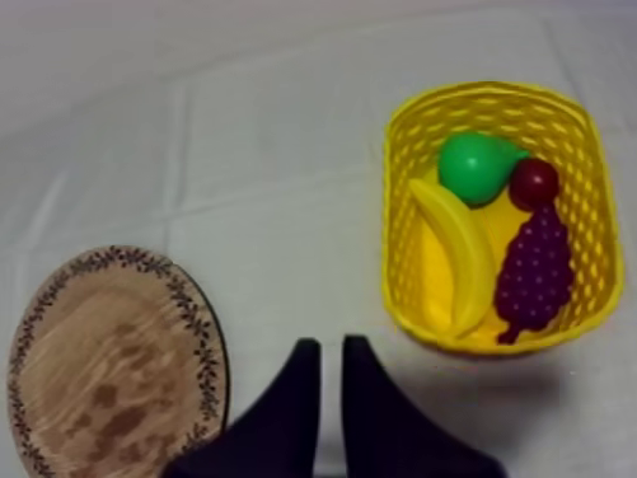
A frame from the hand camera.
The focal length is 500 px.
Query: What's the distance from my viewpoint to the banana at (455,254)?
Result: Roughly 428 millimetres
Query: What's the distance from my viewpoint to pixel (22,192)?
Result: Roughly 616 millimetres
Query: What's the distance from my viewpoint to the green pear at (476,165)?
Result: Roughly 413 millimetres
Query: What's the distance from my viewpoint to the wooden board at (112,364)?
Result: Roughly 484 millimetres
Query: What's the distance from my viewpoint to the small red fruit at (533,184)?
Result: Roughly 413 millimetres
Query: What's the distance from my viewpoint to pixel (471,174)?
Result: Roughly 415 millimetres
